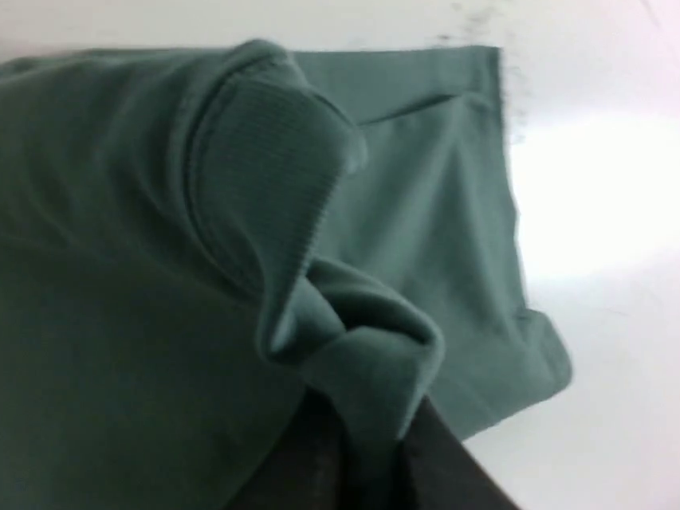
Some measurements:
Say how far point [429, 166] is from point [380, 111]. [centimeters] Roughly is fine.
Roughly 5 centimetres.
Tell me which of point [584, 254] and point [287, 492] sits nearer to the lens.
Point [287, 492].
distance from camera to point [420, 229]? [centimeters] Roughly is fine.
Roughly 44 centimetres.
